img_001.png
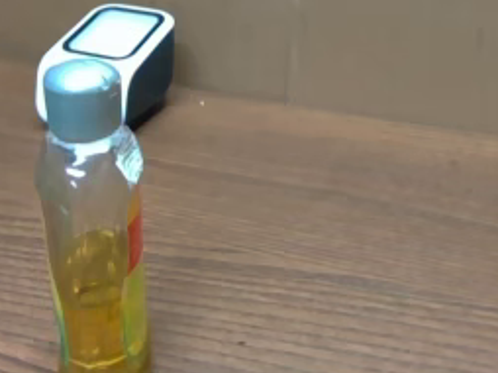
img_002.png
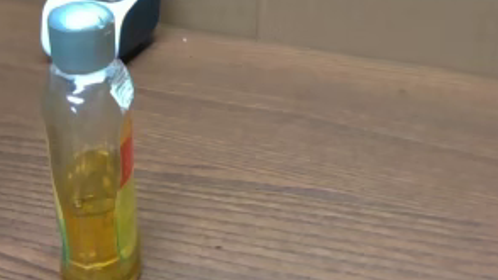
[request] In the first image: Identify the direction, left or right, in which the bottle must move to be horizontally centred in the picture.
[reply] right
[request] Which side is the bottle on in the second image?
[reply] left
